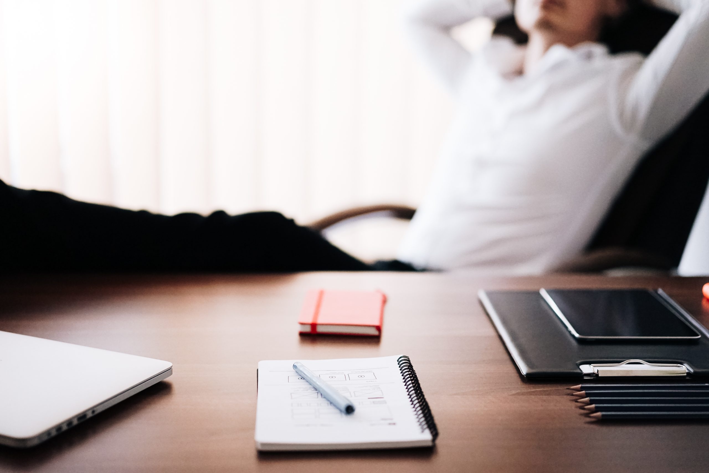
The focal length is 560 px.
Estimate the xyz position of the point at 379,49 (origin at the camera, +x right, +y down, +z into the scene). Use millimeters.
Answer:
(83, -629, 1894)

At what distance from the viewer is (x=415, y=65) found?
1.90 metres

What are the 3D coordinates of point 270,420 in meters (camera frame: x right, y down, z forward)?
(-0.08, 0.17, 0.51)

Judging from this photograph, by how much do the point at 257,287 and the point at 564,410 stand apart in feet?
1.64

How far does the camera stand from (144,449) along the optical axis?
48 centimetres

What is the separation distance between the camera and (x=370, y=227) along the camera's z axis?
2.10m

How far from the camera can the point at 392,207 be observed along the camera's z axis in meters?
1.54

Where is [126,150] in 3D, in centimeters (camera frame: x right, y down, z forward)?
(-77, -29, 190)

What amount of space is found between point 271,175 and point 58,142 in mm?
713

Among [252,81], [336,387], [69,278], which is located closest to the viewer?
[336,387]

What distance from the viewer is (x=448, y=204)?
1.40 m

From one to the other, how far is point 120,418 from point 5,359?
0.18 meters

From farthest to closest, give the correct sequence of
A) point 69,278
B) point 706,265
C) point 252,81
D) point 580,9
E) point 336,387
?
point 252,81
point 580,9
point 706,265
point 69,278
point 336,387

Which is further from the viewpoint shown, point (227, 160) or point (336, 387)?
point (227, 160)

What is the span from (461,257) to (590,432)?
2.74ft

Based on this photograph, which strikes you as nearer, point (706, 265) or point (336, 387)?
point (336, 387)

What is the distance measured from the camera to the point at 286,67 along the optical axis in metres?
1.89

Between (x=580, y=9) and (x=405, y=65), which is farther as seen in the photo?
(x=405, y=65)

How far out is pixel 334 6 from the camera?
6.11 feet

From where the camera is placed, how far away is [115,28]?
1.81 meters

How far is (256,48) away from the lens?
6.12ft

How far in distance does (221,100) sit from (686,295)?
151 cm

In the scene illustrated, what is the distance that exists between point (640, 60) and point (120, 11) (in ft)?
5.03
